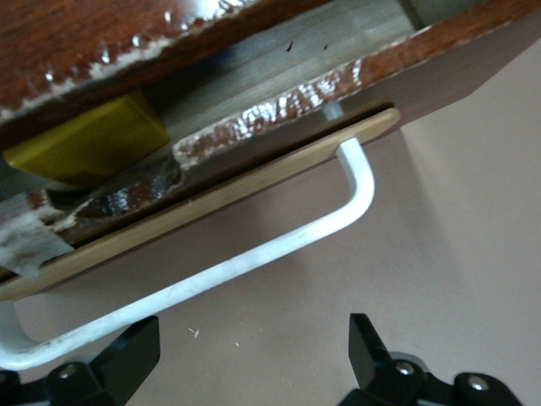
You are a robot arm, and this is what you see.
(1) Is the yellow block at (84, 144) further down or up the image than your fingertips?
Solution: up
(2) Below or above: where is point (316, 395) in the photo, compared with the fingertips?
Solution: below
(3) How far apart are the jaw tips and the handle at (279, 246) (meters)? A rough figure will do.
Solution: 0.06 m
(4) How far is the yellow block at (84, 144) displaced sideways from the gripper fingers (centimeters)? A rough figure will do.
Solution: left 5 cm
